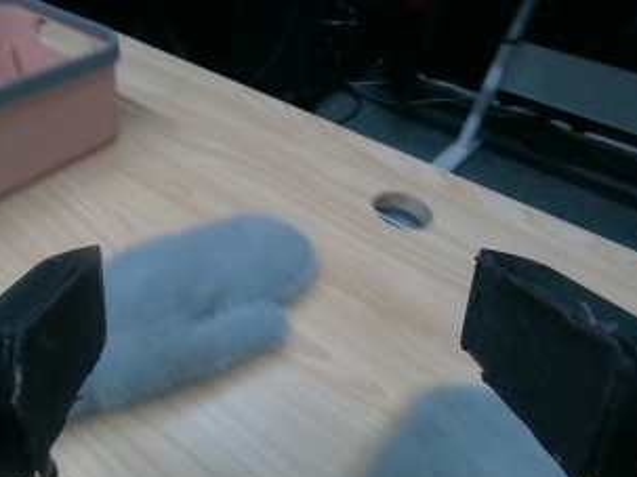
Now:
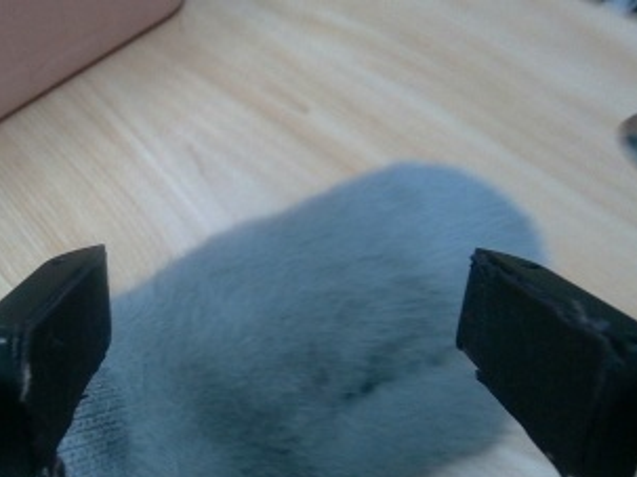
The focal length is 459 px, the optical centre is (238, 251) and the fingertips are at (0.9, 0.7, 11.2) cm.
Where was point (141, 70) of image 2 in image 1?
[90, 173]
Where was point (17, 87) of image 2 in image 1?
[10, 179]
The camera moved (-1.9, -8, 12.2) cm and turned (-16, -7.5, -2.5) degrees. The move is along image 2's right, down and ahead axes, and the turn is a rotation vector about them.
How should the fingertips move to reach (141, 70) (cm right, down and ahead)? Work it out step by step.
Match in image 1: (90, 173)
Lens distortion: small
Corrected for the turn = (90, 173) rotated by (16, 7.5, 2.5) degrees = (150, 30)
Shift in y = 30 - 70 = -40 px
Pixels from centre = 30 - 251 = -221 px
Depth = (focal length * move down - pixels from centre * move ahead) / shift = (459 * (-8) - (-221) * 12.2) / (-40) = (-3672 - (-2696.2)) / (-40) = -975.8 / (-40) = 24.4 cm
Right of the camera = (x - centre x) * depth / focal length = (141 - 238) * 24.4 / 459 = -5.2 cm
Down from the camera = (y - centre y) * depth / focal length = (70 - 251) * 24.4 / 459 = -9.6 cm
Offset = (right, down, depth) - fingertips = (-5.2, -9.6, 24.4) - (0.9, 0.7, 11.2) = (-6.1, -10.3, 13.2) cm
Between the fingers? no
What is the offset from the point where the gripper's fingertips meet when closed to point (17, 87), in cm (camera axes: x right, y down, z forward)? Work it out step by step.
Match in image 1: (10, 179)
Lens distortion: small
Corrected for the turn = (10, 179) rotated by (16, 7.5, 2.5) degrees = (71, 37)
Shift in x = 71 - 17 = 54 px
Pixels from centre = 71 - 238 = -167 px
Depth = (focal length * move right - pixels from centre * move ahead) / shift = (459 * (-1.9) - (-167) * 12.2) / 54 = (-872.1 - (-2037.4)) / 54 = 1165.3 / 54 = 21.6 cm
Right of the camera ~ -10.6 cm
Down from the camera ~ -7.9 cm
Offset = (right, down, depth) - fingertips = (-10.6, -7.9, 21.6) - (0.9, 0.7, 11.2) = (-11.5, -8.6, 10.4) cm
Between the fingers? no
